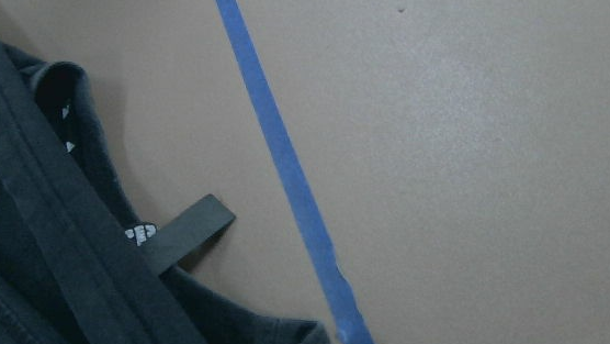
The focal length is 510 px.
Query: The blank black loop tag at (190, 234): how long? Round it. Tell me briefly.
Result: around 4cm
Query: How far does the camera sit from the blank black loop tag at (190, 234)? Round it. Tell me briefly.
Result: 21cm, roughly.
